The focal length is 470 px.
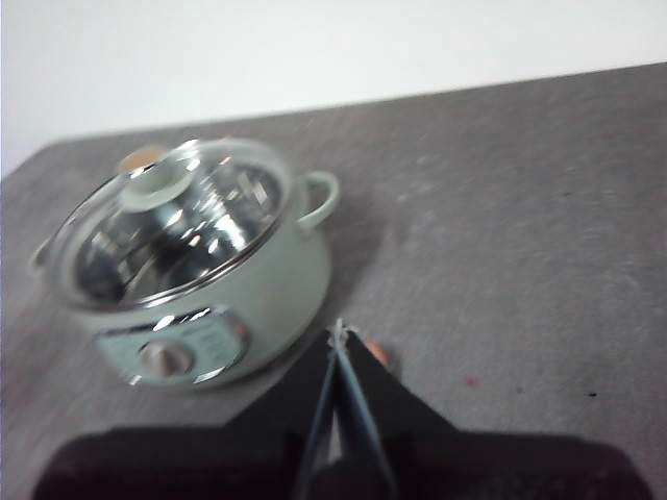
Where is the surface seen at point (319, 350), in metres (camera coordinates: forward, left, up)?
(0.113, 0.005, -0.025)

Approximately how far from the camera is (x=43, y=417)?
46.8 cm

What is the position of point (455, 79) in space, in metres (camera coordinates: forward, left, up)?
(0.735, -0.178, 0.264)

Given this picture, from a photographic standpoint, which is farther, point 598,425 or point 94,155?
point 94,155

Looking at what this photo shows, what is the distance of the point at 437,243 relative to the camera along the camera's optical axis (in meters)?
0.509

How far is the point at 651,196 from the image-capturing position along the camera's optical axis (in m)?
0.480

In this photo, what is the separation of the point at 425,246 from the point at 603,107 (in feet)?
1.051

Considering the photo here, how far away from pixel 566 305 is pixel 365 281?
191 mm

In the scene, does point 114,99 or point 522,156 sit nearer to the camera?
point 522,156

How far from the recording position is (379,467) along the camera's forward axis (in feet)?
0.249

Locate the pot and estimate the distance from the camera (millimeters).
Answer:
[210,302], 357 millimeters

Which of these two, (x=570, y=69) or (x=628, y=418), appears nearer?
(x=628, y=418)

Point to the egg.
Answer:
[380,357]

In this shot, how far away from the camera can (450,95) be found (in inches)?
28.76

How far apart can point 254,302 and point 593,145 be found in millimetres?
443

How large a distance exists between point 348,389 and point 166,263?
0.450 metres

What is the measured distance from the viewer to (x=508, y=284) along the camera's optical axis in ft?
1.463

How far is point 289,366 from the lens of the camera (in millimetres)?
442

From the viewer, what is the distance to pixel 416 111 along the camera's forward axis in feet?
2.365
